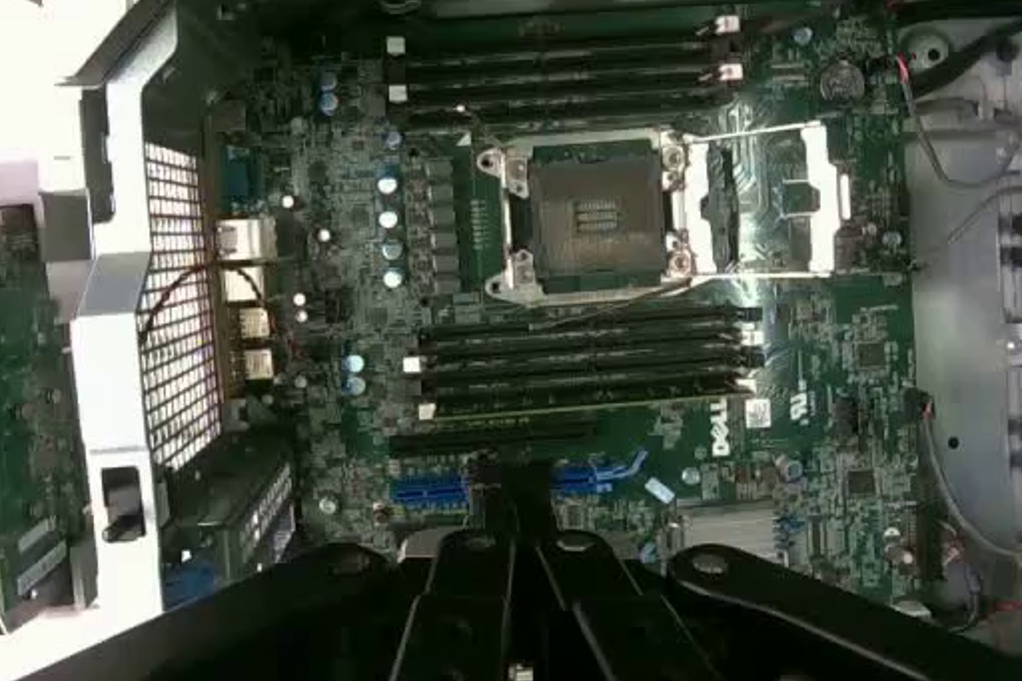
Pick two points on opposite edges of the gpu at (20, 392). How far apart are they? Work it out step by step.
True span ~ 16.3 cm
Endpoints: (6, 209), (38, 611)
Span in the image = sqrt((38 - 6)**2 + (611 - 209)**2) = 403 px
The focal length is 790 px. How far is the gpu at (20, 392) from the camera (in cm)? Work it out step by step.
Distance = focal length * true span / span in the image = 790 * 16.3 / 403 = 32.0 cm
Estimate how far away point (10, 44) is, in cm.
36.6
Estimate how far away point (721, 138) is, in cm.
35.1
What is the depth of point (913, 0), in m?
0.36
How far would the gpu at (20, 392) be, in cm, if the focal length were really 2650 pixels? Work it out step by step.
Distance = focal length * true span / span in the image = 2650 * 16.3 / 403 = 107.2 cm
